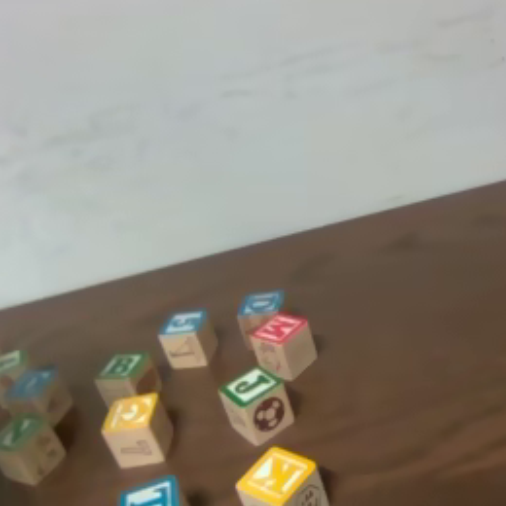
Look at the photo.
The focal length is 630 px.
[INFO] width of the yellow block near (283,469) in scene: 1.1 inches
